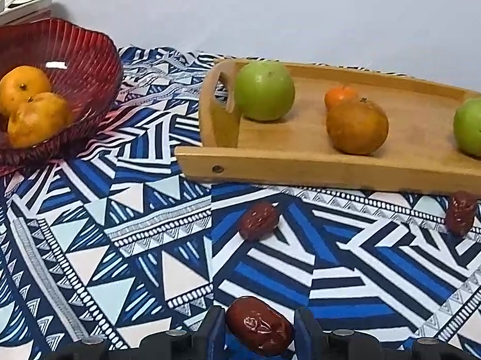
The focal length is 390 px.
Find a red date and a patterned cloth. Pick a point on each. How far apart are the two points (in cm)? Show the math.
Red date: pixel (259, 326), depth: about 14.6 cm
Patterned cloth: pixel (12, 266), depth: about 21.9 cm
Gap in the image plane: about 16.6 cm
Depth gap = 21.9 - 14.6 = 7.3 cm
Straight-line distance = sqrt(gap in the image plane^2 + depth gap^2) = sqrt(16.6^2 + 7.3^2) = 18.1 cm
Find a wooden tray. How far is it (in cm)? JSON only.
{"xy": [254, 152], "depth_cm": 27.4}
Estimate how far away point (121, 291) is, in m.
0.21
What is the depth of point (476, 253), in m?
0.25
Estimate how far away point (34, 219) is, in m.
0.26
